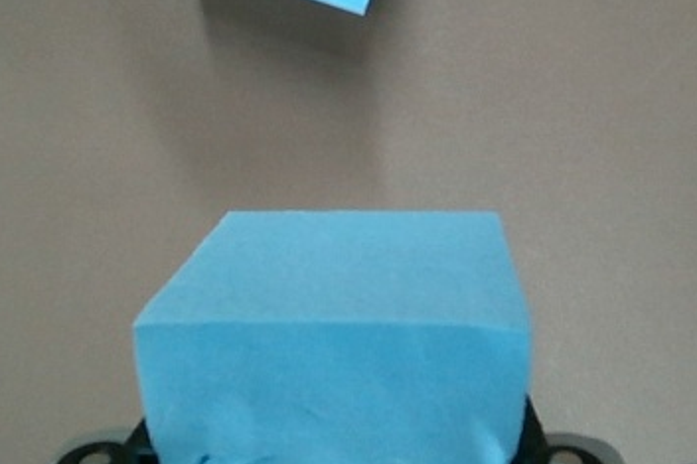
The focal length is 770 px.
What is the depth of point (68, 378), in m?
0.28
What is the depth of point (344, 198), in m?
0.27
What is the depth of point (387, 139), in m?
0.27
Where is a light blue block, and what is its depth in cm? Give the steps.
Pixel: (334, 358)
Edge pixels: (145, 403), (522, 403)
Size in the image = 522 - 145 = 377 px
Real size ≈ 5.8 cm
Distance from the camera = focal length · real size / size in the image = 770 · 5.8 / 377 = 11.8 cm
